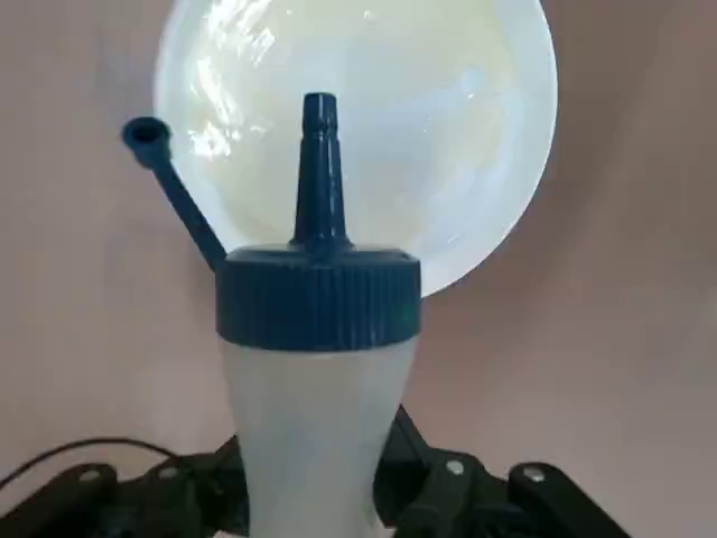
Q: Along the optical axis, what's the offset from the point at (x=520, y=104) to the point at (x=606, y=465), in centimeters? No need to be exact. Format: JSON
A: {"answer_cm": 17}
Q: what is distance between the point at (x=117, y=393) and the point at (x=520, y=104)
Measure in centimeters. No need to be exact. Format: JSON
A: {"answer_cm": 28}
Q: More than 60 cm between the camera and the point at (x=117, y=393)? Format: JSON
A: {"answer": false}
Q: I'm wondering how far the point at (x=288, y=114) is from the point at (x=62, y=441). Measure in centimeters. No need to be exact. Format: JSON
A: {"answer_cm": 24}
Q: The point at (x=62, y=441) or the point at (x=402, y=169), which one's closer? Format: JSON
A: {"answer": "point at (x=402, y=169)"}
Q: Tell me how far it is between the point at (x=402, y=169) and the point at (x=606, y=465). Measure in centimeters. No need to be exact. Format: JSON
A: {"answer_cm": 33}
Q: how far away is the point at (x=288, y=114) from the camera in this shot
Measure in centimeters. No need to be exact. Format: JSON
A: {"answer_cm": 21}
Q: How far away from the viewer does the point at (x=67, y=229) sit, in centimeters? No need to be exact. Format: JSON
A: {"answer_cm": 21}
